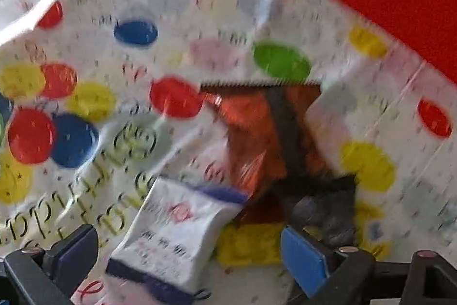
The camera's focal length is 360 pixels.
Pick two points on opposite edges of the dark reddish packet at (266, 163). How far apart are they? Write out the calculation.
Physical span ≈ 9.1 cm
Edges: (260, 85), (271, 221)
Apparent span = √((271 − 260)² + (221 − 85)²) = 136 px
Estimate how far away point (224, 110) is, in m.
0.243
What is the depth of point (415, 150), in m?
0.264
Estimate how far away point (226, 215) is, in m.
0.215
